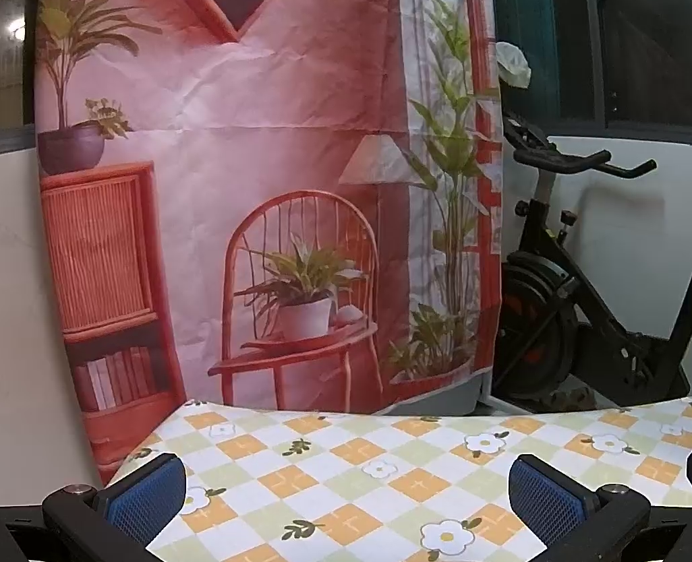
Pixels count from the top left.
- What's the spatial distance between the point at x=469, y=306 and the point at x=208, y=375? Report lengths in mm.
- The segment joining the point at x=469, y=306 and the point at x=208, y=375 has a length of 820 mm.
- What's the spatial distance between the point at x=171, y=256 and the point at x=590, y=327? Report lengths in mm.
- The segment joining the point at x=171, y=256 and the point at x=590, y=327 has a length of 1204 mm.
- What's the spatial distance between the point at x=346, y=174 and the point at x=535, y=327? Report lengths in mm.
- The segment joining the point at x=346, y=174 and the point at x=535, y=327 has a length of 821 mm.
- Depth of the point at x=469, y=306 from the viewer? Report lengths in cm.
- The estimated depth of the point at x=469, y=306 from the camera is 148.7 cm.
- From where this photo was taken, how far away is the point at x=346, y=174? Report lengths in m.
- The point at x=346, y=174 has a depth from the camera of 1.151 m.
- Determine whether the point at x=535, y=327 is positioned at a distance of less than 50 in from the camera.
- No.
